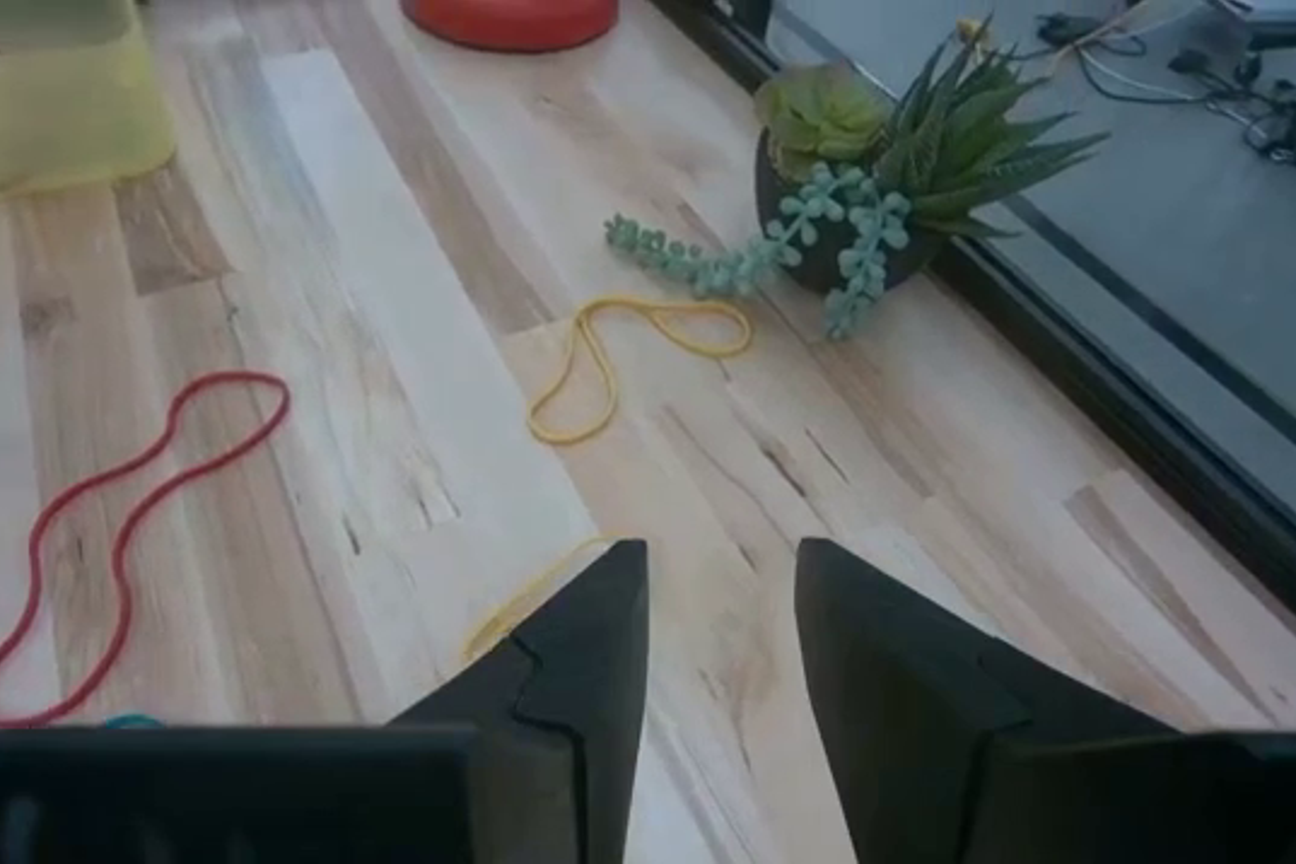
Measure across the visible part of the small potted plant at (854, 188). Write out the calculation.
Actual size ≈ 10.8 cm
Endpoints: (766, 87), (923, 267)
Apparent size = sqrt((923 - 766)^2 + (267 - 87)^2) = 239 px
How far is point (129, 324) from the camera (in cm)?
32.9
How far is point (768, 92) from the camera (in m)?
0.354
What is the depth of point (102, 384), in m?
0.309
